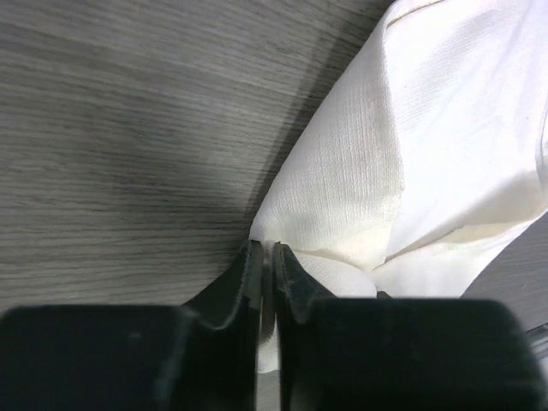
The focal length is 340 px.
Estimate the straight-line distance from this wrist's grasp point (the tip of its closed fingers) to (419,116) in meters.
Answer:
0.102

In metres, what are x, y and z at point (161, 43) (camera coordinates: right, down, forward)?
(-0.035, -0.050, 0.102)

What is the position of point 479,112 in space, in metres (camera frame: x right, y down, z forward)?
(0.119, -0.055, 0.195)

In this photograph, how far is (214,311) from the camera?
2.92 inches

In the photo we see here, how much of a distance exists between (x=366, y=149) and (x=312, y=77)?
38mm

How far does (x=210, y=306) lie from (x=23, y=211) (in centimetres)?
7.1

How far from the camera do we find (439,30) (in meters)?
0.154

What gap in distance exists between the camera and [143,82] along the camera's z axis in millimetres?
104

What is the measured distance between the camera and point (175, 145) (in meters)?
0.118

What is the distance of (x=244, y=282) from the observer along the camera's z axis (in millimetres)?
94

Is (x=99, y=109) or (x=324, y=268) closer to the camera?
(x=99, y=109)

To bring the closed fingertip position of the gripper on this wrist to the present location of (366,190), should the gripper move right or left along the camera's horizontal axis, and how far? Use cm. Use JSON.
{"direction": "right", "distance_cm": 4.4}

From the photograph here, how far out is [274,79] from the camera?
0.125m

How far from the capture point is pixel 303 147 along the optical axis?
139 mm

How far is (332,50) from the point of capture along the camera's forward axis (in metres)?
0.132

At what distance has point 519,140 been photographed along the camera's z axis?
228mm

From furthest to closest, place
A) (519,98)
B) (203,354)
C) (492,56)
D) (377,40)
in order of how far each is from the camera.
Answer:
(519,98) > (492,56) > (377,40) > (203,354)

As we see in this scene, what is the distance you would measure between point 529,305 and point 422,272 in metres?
0.328

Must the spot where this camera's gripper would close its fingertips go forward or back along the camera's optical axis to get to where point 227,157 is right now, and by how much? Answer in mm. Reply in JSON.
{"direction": "back", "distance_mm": 20}

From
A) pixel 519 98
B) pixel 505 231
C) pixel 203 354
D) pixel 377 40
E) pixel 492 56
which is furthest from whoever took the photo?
pixel 505 231

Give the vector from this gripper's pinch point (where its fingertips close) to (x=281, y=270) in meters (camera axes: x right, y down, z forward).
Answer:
(0.005, 0.002, -0.042)

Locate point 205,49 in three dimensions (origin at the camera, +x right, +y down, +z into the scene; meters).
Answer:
(-0.023, -0.052, 0.109)

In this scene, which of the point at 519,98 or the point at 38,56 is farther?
the point at 519,98

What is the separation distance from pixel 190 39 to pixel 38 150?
0.186ft

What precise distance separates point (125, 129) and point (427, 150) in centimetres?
15.4

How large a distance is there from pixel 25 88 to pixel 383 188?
13.2 cm

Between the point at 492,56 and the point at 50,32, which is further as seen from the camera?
the point at 492,56
